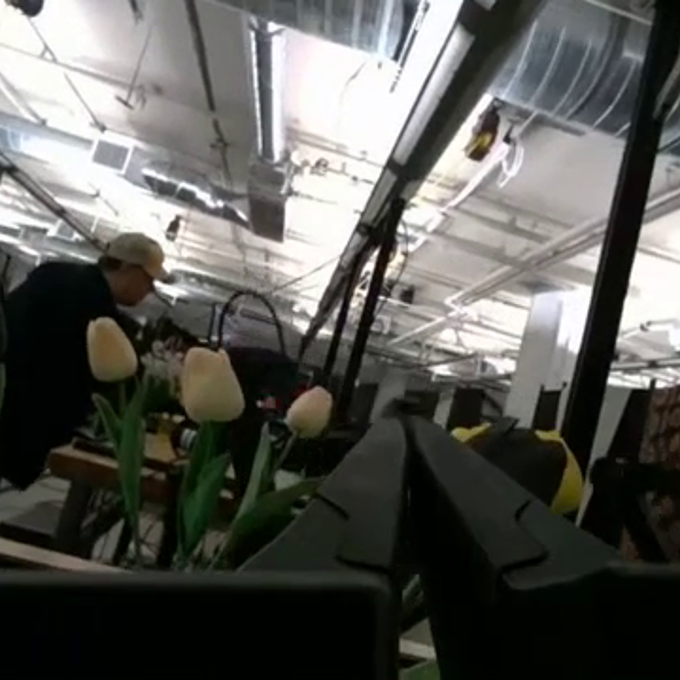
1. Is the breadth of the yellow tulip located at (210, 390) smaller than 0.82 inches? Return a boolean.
False
